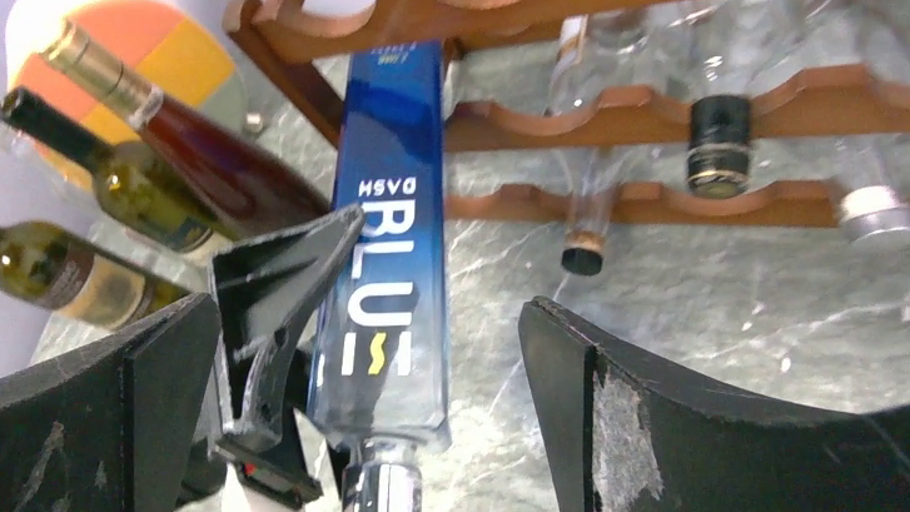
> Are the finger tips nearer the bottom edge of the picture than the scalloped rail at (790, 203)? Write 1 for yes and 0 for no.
1
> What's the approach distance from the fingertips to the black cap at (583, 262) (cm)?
15.4
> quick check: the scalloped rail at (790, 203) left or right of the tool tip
right
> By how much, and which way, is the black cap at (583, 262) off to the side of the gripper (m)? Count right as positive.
+0.143
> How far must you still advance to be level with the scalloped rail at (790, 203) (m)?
0.168
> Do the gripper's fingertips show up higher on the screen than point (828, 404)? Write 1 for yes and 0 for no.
1
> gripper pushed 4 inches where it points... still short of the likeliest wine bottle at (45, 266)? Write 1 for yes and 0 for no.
1
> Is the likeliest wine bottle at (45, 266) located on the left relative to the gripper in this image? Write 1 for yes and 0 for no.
1
